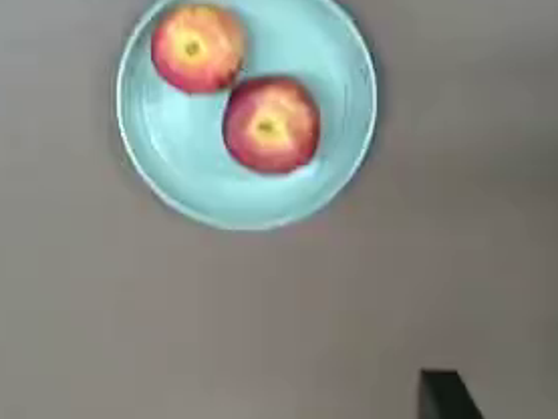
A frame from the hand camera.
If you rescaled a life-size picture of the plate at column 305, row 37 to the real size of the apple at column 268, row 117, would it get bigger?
No
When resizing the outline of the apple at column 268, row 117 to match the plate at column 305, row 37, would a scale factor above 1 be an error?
No
